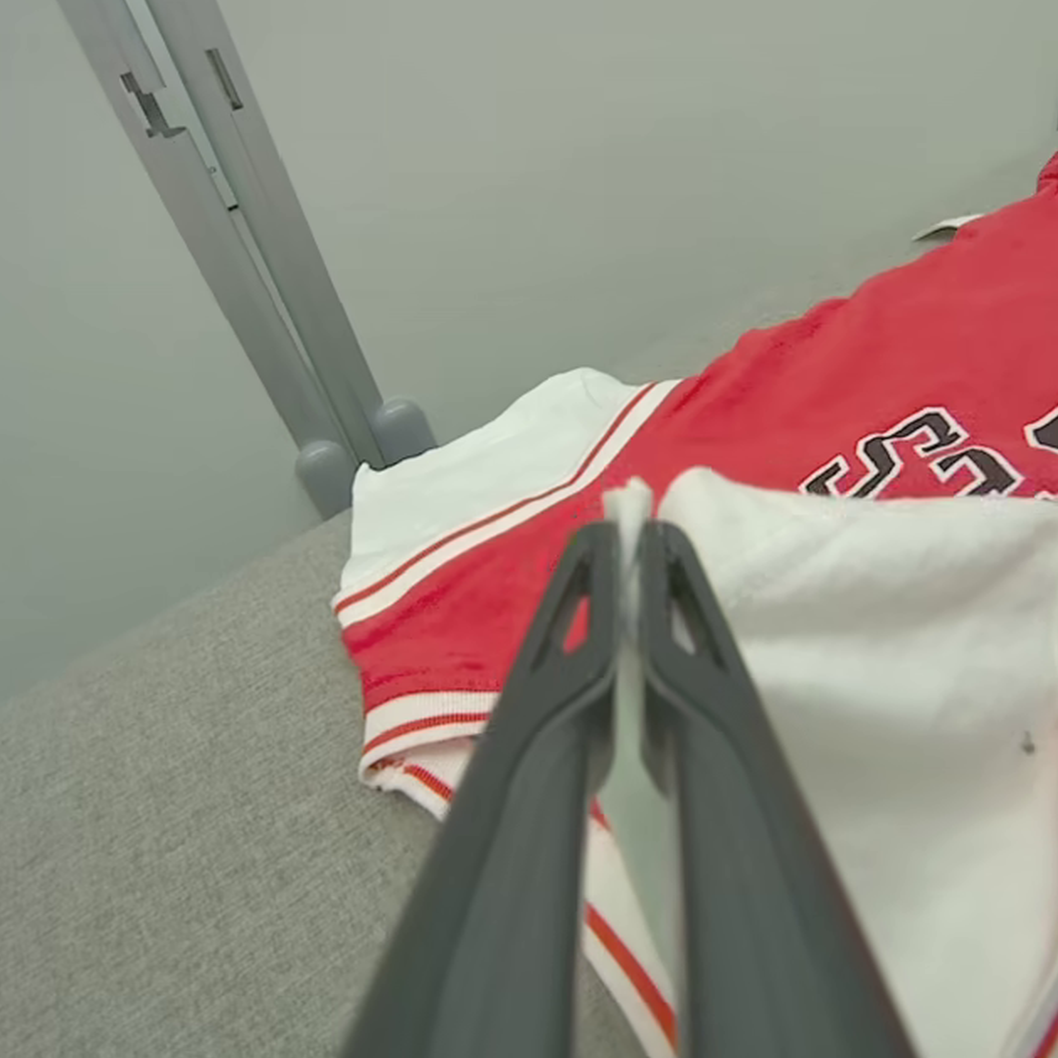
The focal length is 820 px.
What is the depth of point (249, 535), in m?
0.634
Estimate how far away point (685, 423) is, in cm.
31.2
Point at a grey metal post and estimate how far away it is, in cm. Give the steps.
Position in the image: (222, 238)
Edge pixels: (173, 223), (283, 168)
Span in the image = sqrt((283 - 173)^2 + (223 - 168)^2) = 123 px
Actual span ≈ 7.8 cm
Distance from the camera = focal length * actual span / span in the image = 820 * 7.8 / 123 = 52.0 cm
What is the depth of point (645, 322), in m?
0.771
